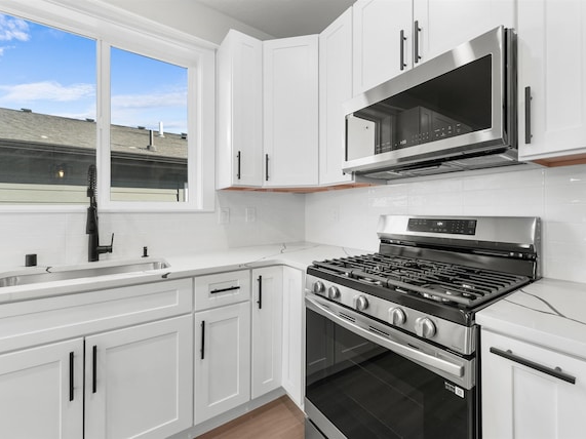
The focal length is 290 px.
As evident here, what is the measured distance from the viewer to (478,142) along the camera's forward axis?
1.08m

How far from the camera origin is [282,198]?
8.38 feet

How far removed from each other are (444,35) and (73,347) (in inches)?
82.5

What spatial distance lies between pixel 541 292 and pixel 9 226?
2501 millimetres

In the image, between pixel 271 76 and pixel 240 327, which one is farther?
pixel 271 76

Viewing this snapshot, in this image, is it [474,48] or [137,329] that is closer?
[474,48]

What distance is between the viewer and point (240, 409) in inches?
69.4

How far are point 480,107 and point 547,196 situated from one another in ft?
1.75

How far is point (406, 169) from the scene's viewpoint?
1577 millimetres

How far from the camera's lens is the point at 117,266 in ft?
5.87

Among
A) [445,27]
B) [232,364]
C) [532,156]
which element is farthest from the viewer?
[232,364]

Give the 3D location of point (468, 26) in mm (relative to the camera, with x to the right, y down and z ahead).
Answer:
(720, -794, 1180)

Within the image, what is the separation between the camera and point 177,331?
149 cm

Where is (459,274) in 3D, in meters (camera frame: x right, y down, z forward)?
(0.72, 0.24, 1.24)

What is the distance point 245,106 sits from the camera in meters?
2.03

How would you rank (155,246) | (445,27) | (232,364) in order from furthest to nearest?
(155,246) → (232,364) → (445,27)

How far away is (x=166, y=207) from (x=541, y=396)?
213 centimetres

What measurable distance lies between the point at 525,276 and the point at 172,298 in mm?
1636

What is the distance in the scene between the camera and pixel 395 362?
3.48 feet

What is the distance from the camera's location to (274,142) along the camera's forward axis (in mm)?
2100

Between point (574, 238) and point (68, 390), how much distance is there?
7.24ft

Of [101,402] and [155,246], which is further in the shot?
[155,246]

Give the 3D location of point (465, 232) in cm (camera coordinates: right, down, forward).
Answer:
(88, 6, 146)
